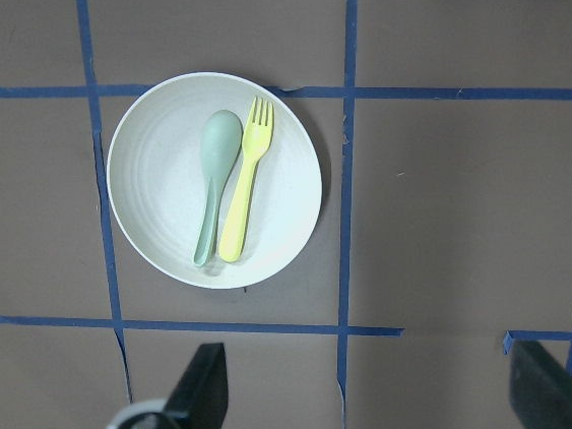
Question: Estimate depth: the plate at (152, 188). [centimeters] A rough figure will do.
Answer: ~46 cm

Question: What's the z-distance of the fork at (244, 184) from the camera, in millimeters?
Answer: ~451 mm

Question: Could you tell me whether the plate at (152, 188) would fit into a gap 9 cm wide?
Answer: no

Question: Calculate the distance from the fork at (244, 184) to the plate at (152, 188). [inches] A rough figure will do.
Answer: ~4 in

